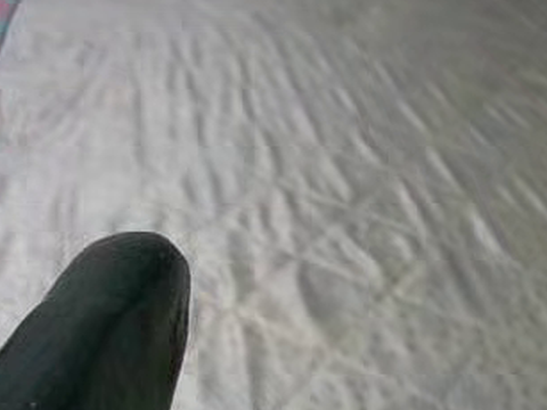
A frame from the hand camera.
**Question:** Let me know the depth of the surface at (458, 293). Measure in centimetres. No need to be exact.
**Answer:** 62 centimetres

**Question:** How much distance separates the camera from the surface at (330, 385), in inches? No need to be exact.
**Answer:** 21 inches

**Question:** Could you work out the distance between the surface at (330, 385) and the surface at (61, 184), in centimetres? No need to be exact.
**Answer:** 37 centimetres

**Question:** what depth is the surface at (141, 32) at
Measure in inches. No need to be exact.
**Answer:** 43 inches

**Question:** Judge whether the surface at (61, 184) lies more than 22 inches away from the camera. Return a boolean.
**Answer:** true

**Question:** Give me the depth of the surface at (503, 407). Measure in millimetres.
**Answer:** 517 millimetres

